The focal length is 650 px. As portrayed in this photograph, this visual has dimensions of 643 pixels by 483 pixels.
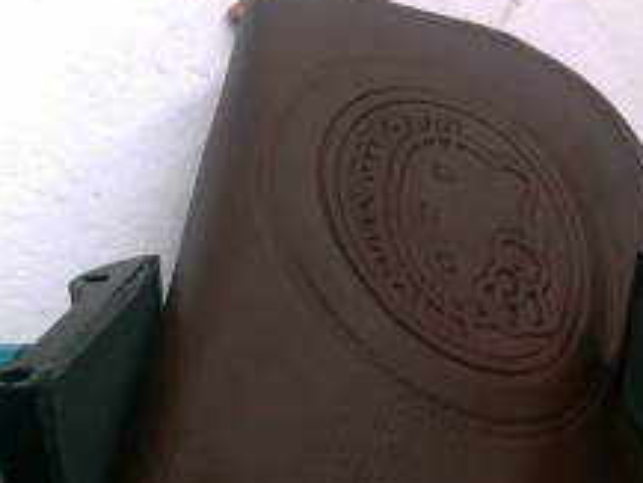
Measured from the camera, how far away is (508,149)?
12.2 cm

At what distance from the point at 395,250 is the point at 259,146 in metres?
0.026

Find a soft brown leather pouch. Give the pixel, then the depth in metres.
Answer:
(407, 345), 0.092 metres

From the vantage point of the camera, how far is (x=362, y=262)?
0.096m

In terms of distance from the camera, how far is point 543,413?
9.3 centimetres

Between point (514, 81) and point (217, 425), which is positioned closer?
point (217, 425)

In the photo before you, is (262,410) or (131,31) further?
(131,31)

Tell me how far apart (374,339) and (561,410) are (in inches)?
1.22

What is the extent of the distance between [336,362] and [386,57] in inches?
2.65

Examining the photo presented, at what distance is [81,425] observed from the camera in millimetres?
67

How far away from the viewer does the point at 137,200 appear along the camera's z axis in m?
0.123

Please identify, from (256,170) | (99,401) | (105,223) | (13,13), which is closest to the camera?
(99,401)

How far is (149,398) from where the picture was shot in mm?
81

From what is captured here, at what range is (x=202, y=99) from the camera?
0.141 metres

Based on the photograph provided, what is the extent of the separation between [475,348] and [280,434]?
0.107ft

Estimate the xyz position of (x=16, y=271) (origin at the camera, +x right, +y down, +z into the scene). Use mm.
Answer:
(-52, 5, 110)

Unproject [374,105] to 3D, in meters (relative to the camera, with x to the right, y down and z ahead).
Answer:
(0.009, -0.024, 0.114)

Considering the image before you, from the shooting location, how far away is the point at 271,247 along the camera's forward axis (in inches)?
3.65
